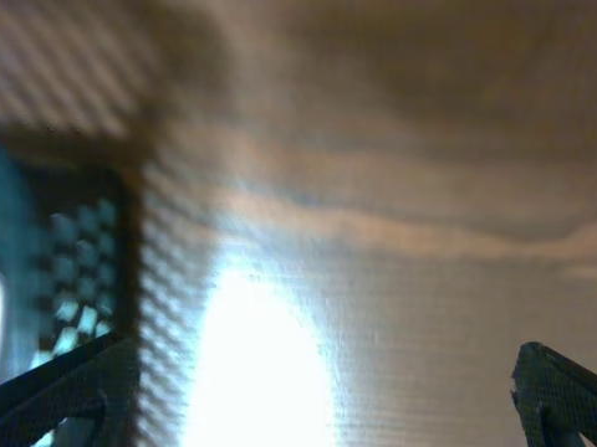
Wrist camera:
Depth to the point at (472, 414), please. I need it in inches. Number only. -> 7.6
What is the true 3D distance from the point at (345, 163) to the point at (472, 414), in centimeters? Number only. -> 13.8
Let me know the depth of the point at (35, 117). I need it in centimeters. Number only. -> 17.5
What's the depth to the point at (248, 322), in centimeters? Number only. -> 18.9
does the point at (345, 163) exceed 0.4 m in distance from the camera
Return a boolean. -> false
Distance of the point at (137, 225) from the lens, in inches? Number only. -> 7.2
